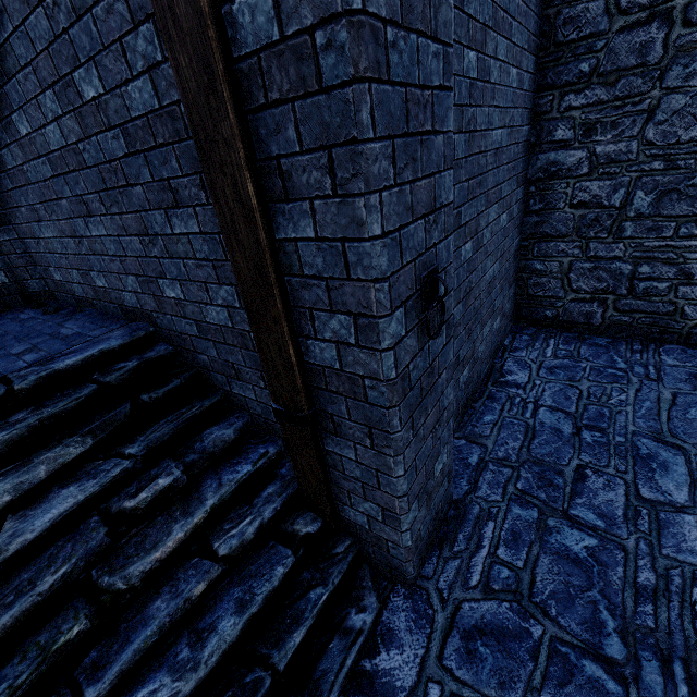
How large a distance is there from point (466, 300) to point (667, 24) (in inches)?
154

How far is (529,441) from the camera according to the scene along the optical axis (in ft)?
13.2

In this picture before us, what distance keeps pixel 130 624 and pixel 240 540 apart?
78cm

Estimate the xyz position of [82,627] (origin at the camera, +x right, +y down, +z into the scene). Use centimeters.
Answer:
(-162, 170, 212)

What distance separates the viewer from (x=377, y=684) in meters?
2.37

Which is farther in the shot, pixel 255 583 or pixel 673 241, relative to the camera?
pixel 673 241

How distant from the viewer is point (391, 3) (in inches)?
51.6

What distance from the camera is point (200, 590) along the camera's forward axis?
2424 millimetres

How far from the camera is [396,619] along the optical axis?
8.80 ft

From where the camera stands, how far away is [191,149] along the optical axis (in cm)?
216

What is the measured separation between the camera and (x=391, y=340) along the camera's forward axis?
1.78 meters

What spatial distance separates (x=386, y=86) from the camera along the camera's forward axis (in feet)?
4.49

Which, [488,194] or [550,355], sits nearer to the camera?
[488,194]

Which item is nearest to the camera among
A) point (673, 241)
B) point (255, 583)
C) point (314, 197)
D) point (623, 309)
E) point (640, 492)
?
point (314, 197)

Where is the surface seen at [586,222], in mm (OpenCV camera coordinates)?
(3539, -1871, 5184)

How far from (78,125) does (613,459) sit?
5.76 metres

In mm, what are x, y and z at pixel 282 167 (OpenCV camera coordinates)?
(-302, -832, 1600)

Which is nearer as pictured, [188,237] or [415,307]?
[415,307]

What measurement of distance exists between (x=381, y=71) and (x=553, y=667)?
140 inches

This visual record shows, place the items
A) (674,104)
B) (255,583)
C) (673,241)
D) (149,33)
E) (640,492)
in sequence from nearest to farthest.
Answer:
(149,33) → (255,583) → (640,492) → (674,104) → (673,241)

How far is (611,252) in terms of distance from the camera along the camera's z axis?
5184 mm

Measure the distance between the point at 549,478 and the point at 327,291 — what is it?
3229 millimetres

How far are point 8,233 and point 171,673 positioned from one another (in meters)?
5.74
